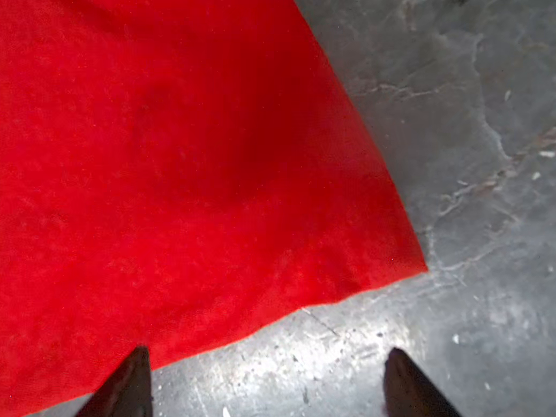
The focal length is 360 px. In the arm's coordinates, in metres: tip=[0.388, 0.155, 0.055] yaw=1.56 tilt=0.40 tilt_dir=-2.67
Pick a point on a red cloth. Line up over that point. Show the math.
Red cloth: at (82, 167)
Where the gripper would land: (288, 289)
Offset right in the picture ≈ -0.083 m
Offset up in the picture ≈ 0.041 m
Picture right, in the arm's axes = (cos(yaw), sin(yaw)) = (cos(1.56), sin(1.56)) = (0.011, 1.000)
Picture up, in the arm's axes = (-sin(yaw), cos(yaw)) = (-1.000, 0.011)
Move = offset right · picture right + offset up · picture up = -0.083 · (0.011, 1.000) + 0.041 · (-1.000, 0.011) = (-0.042, -0.083) m
Target = tip + move = (0.388, 0.155) + (-0.042, -0.083) = (0.346, 0.072) m
Length of the move = √((-0.042)² + (-0.083)²) = 0.093 m
Already lined up (within 0.02 m)? 0.093 ≥ 0.02, so no
